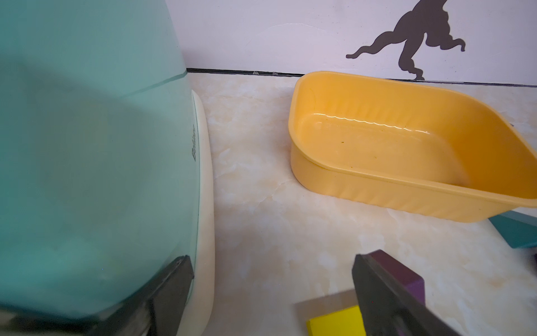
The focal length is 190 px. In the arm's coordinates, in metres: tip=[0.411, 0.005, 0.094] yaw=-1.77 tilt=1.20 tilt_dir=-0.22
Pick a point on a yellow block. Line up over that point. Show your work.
Yellow block: at (334, 322)
Where the gripper would land: (266, 295)
Gap right in the picture: about 0.049 m
Gap up in the picture: about -0.018 m
Picture right, in the arm's axes = (cos(yaw), sin(yaw)) = (cos(-1.77), sin(-1.77)) = (-0.198, -0.980)
Picture up, in the arm's axes = (-sin(yaw), cos(yaw)) = (0.980, -0.198)
Move = gap right * picture right + gap up * picture up = 0.049 * (-0.198, -0.980) + (-0.018) * (0.980, -0.198) = (-0.027, -0.044) m
Target = tip + move = (0.411, 0.005) + (-0.027, -0.044) = (0.384, -0.039) m
Distance to move = sqrt((-0.027)^2 + (-0.044)^2) = 0.052 m
Lined up already (within 0.02 m)? 0.052 >= 0.02, so no
